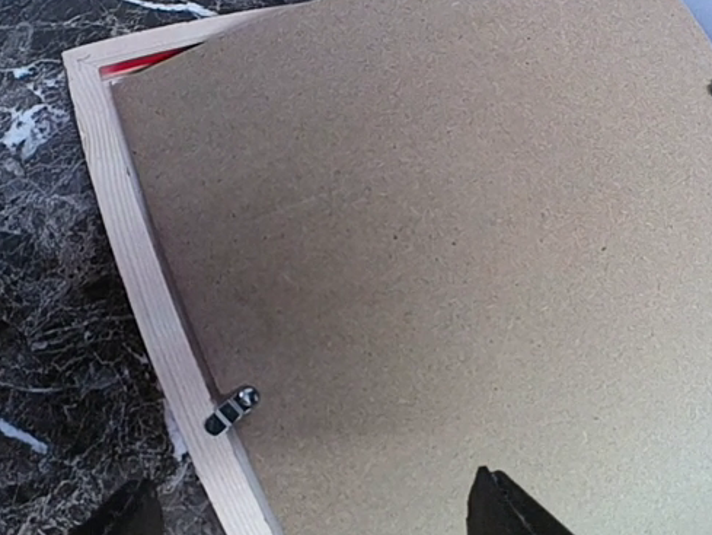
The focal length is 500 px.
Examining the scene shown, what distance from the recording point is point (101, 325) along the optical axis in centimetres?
18.0

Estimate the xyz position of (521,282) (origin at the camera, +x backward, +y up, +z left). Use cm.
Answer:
(-18.6, -0.6, -6.4)

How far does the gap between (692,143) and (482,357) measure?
0.479ft

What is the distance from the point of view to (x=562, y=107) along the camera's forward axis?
0.198 meters

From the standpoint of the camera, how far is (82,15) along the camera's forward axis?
0.210m

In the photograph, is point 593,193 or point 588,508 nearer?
point 588,508

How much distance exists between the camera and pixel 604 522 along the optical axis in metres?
0.167

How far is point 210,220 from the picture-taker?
18.9 centimetres

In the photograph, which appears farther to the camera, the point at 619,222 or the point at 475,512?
the point at 619,222

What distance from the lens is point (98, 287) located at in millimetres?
183

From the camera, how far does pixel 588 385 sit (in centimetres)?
17.9

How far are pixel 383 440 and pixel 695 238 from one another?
16.1 centimetres

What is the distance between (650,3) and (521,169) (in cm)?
13.8

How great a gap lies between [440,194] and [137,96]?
14.0 cm

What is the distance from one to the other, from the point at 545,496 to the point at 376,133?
157mm

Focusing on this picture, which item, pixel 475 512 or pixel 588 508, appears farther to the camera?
pixel 588 508

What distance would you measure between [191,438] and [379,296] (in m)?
0.090

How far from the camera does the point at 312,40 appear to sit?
0.204 m

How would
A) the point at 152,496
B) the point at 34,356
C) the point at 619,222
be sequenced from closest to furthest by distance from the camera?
the point at 152,496
the point at 34,356
the point at 619,222

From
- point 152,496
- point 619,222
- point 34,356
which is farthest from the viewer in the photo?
point 619,222

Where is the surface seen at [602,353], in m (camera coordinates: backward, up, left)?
(-0.181, -0.035, -0.098)

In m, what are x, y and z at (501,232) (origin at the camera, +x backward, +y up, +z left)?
(-0.189, 0.013, -0.057)

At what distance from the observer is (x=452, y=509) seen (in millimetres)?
171
